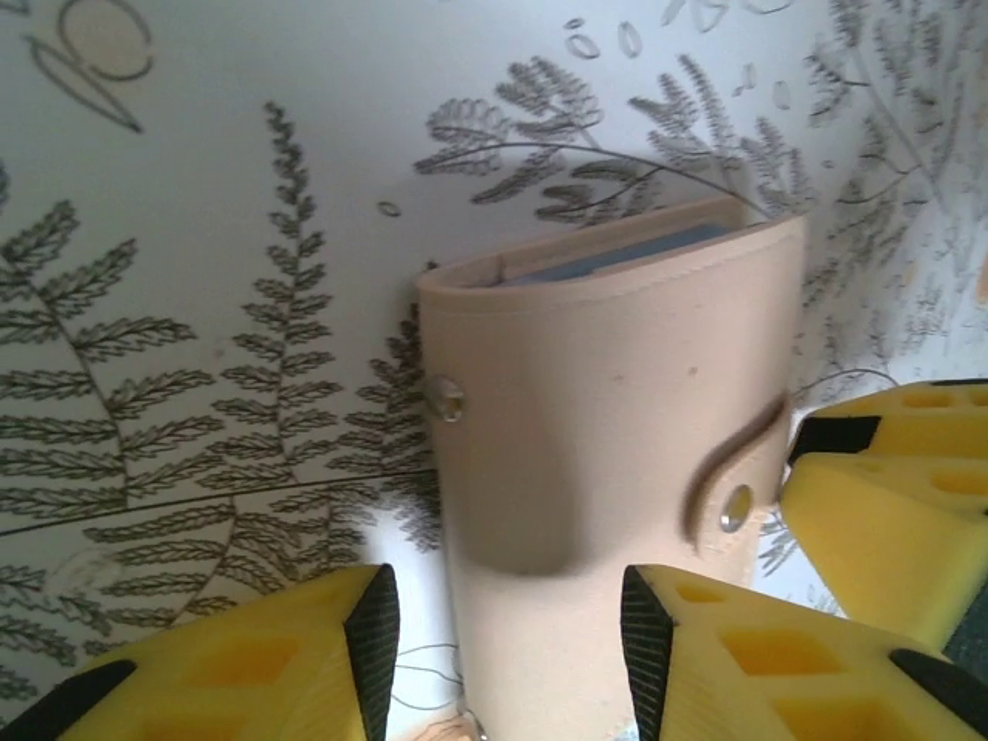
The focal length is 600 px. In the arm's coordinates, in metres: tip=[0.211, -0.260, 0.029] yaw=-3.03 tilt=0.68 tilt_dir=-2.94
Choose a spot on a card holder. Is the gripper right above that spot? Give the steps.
Card holder: pixel (609, 400)
Where the gripper would land: (499, 581)
Error right in the image ≈ 0.015 m
Error up in the image ≈ 0.029 m
Image right, in the arm's axes = (cos(yaw), sin(yaw)) = (cos(-3.03), sin(-3.03)) = (-0.994, -0.111)
Image up, in the arm's axes = (-sin(yaw), cos(yaw)) = (0.111, -0.994)
Move = error right · image right + error up · image up = 0.015 · (-0.994, -0.111) + 0.029 · (0.111, -0.994) = (-0.012, -0.030) m
Goal = tip + move = (0.211, -0.260) + (-0.012, -0.030) = (0.199, -0.290) m
Distance to move = √((-0.012)² + (-0.030)²) = 0.032 m
Lined up (within 0.02 m)? 0.032 ≥ 0.02, so no
